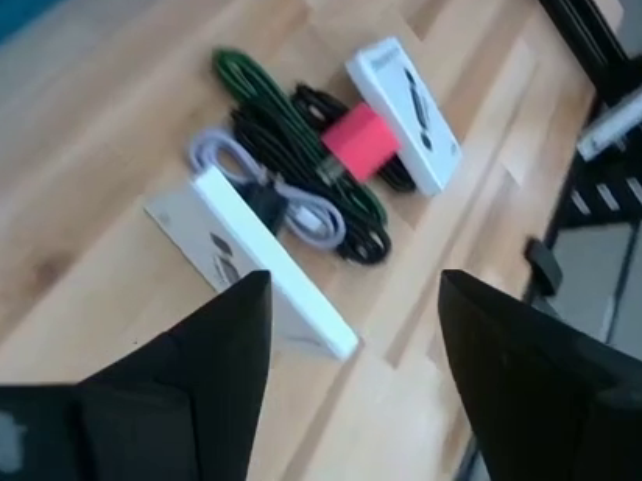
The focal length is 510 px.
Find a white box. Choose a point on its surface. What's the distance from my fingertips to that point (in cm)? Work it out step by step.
Where the fingertips would meet: at (361, 294), depth ≈ 11.0 cm
White box: at (382, 70), depth ≈ 37.2 cm
Forward = object depth - fingertip depth = 37.2 - 11.0 = 26.2 cm
Right of the fingertips ≈ 4.0 cm
Down from the fingertips ≈ -11.9 cm
Straight-line distance = sqrt(forward^2 + right^2 + down^2) = sqrt(26.2^2 + 4.0^2 + (-11.9)^2) = 29.1 cm
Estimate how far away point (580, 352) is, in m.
0.069
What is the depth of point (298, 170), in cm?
33.7
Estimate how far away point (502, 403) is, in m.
0.079
